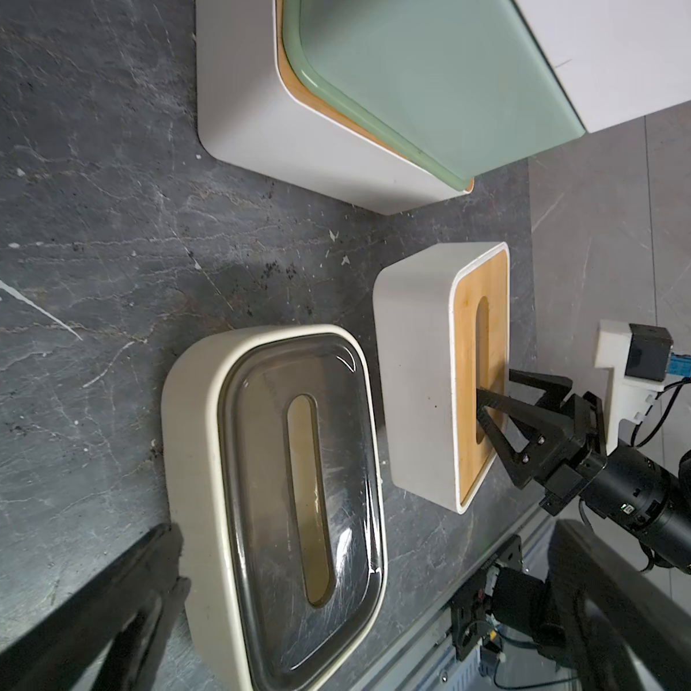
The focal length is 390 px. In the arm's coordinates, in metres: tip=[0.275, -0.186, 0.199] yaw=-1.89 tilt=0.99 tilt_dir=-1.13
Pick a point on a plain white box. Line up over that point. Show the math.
Plain white box: pixel (413, 286)
Spot straight below the gripper: (126, 460)
Error right in the picture: about 0.132 m
Error up in the picture: about 0.101 m
Picture right, in the arm's axes = (cos(yaw), sin(yaw)) = (cos(-1.89), sin(-1.89)) = (-0.314, -0.949)
Picture up, in the arm's axes = (-sin(yaw), cos(yaw)) = (0.949, -0.314)
Move = error right * picture right + error up * picture up = 0.132 * (-0.314, -0.949) + 0.101 * (0.949, -0.314) = (0.054, -0.157) m
Target = tip + move = (0.275, -0.186) + (0.054, -0.157) = (0.329, -0.343) m
Distance to move = sqrt(0.054^2 + (-0.157)^2) = 0.166 m
Lined up already (within 0.02 m)? 0.166 >= 0.02, so no
